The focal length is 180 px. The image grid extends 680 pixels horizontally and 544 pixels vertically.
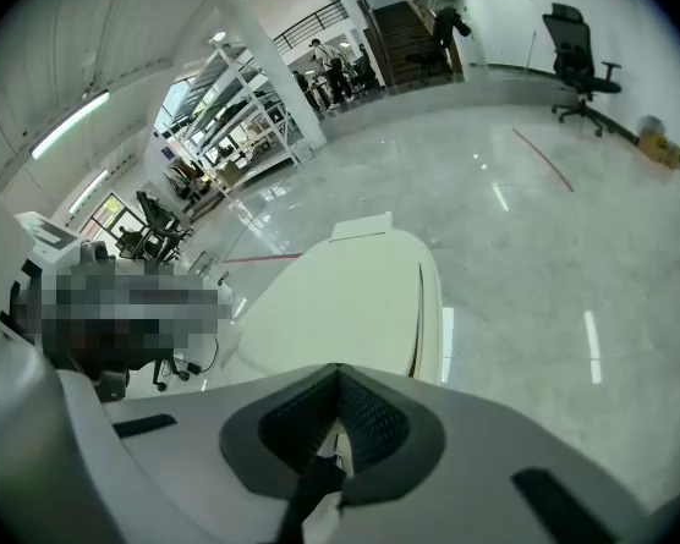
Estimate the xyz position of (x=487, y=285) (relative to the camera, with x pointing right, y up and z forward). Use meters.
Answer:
(0.461, -0.040, 0.488)

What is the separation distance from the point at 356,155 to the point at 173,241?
1.865m

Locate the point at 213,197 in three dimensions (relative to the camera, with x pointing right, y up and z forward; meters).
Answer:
(-3.025, 1.804, 3.759)

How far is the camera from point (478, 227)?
24.10 inches

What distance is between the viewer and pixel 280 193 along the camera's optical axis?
5.980 feet

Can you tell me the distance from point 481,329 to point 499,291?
0.140 metres

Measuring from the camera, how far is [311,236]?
1.062m

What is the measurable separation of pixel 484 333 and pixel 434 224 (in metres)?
0.477

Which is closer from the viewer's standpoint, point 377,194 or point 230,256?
point 377,194

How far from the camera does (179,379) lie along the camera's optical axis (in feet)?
2.725

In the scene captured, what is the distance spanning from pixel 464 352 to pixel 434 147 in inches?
53.68

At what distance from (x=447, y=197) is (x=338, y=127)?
229.8 centimetres

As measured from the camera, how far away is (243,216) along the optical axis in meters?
1.962

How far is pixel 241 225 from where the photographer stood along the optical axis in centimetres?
180.7

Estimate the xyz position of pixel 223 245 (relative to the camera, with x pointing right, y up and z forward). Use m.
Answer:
(-1.222, 0.287, 1.739)

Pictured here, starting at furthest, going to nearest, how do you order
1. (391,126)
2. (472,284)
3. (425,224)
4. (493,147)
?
(391,126) > (493,147) > (425,224) > (472,284)

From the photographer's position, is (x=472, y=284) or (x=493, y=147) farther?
(x=493, y=147)

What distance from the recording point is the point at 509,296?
436 millimetres

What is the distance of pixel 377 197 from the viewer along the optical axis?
3.312ft

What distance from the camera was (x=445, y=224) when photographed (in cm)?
69.3

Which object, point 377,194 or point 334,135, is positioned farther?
point 334,135

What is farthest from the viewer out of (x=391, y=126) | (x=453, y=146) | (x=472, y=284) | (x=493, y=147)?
(x=391, y=126)

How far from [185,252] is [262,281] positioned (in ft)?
9.133
